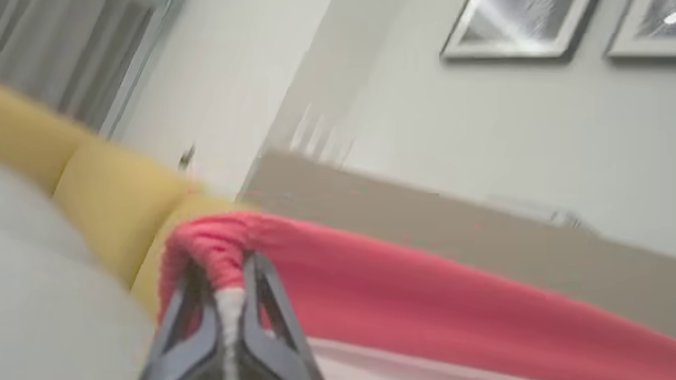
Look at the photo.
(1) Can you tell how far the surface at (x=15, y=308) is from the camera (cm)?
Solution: 73.0 centimeters
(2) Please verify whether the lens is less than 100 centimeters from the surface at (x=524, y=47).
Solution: No
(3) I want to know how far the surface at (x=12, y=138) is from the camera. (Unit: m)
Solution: 2.205 meters
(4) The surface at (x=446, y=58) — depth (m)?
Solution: 1.811 meters
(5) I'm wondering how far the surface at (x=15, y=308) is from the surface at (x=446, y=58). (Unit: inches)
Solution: 57.7 inches
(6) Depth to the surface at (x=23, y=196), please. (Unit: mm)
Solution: 1714 millimeters
